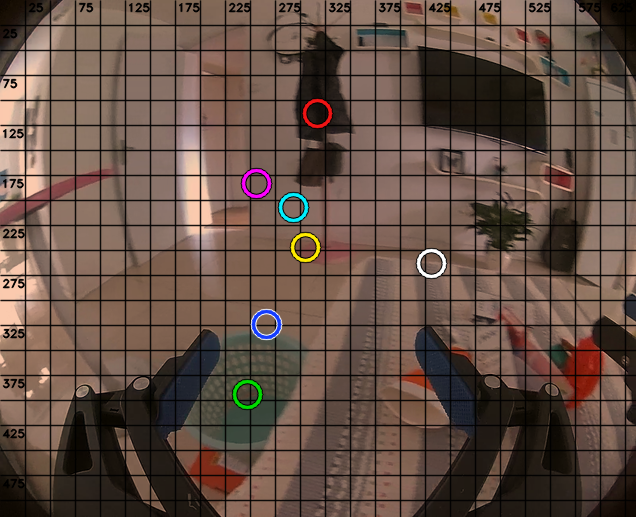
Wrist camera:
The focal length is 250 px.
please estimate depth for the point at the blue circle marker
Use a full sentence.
The camera's distance to the point at the blue circle marker comes out to 103cm.
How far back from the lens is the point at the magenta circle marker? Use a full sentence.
The distance between the lens and the point at the magenta circle marker is 187cm.
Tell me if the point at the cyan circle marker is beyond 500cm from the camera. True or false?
False
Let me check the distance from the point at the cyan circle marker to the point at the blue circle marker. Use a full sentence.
The point at the cyan circle marker and the point at the blue circle marker are 110cm apart.
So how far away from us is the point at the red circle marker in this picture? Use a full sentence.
The point at the red circle marker sits 117cm from the camera.
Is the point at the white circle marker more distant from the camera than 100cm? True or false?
False
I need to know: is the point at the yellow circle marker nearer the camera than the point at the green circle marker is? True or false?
False
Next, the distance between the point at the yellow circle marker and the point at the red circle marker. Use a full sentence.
The point at the red circle marker lies at a distance from the point at the yellow circle marker of about 92cm.
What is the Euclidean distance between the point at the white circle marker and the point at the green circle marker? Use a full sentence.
In the real scene, the point at the white circle marker and the point at the green circle marker are separated by 58cm, point to point.
